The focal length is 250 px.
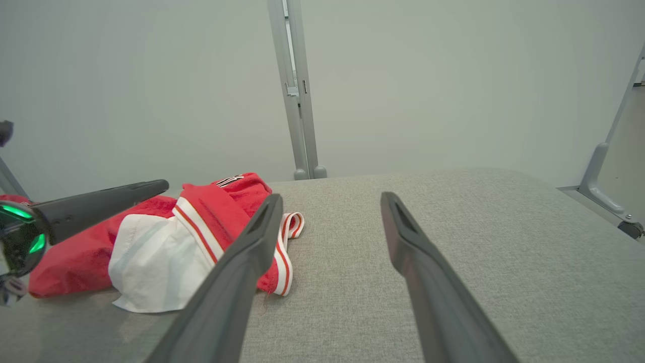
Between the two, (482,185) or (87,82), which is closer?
(482,185)

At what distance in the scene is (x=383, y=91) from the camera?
64.9cm

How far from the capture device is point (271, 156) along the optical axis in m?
0.734

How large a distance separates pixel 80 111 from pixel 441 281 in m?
0.917

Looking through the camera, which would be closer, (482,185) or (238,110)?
(482,185)

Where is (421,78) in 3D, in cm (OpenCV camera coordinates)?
(25.7, -26.4, 63.5)

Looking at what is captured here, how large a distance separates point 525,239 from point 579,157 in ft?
2.668

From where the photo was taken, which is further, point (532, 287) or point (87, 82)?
point (87, 82)

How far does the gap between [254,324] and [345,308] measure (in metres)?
0.080

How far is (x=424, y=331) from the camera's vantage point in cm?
6.6

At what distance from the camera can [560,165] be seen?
79.0 centimetres

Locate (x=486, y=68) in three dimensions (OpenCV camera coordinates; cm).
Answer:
(42.4, -29.0, 62.6)

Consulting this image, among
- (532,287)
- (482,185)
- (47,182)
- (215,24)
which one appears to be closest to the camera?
(532,287)

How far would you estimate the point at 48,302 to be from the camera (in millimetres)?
249

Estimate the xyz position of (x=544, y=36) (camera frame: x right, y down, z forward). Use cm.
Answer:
(55.6, -35.9, 58.7)

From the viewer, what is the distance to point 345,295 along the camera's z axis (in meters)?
0.229

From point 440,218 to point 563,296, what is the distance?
0.444 ft

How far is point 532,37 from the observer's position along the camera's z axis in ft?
1.933

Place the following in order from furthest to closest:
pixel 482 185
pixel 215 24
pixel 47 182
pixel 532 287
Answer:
pixel 47 182
pixel 215 24
pixel 482 185
pixel 532 287

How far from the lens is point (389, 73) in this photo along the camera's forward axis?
627 mm

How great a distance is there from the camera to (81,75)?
1.967 ft

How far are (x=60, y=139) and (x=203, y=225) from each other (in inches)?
30.92

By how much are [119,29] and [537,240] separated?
0.882 metres
